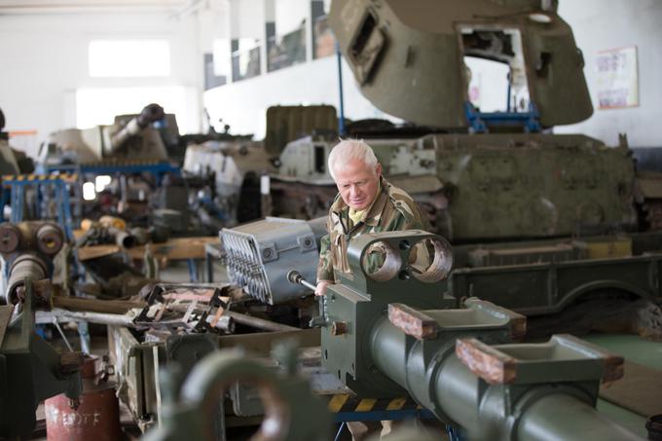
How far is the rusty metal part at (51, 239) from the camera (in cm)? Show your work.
Edges: (50, 223), (50, 256)
True size ≈ 22.1 cm
Apparent size = 256 - 223 = 33 px
Focal length ≈ 900 px
Depth = focal length × true size / apparent size = 900 × 22.1 / 33 = 602.7 cm
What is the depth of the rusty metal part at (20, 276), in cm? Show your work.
Edges: (5, 295), (45, 262)
True size ≈ 29.7 cm
Apparent size = √((45 - 5)² + (295 - 262)²) = 52 px
Depth = focal length × true size / apparent size = 900 × 29.7 / 52 = 514.0 cm
